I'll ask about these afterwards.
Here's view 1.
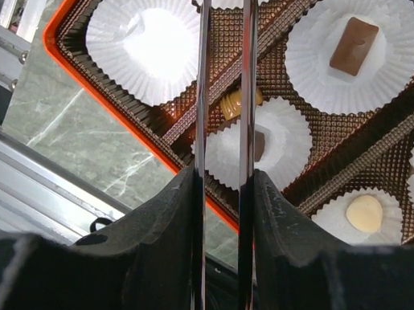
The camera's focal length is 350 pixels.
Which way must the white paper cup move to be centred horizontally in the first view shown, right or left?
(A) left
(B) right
(B) right

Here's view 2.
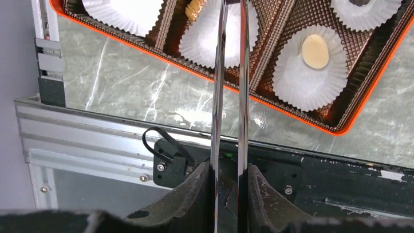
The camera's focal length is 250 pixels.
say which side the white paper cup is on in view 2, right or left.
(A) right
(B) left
(A) right

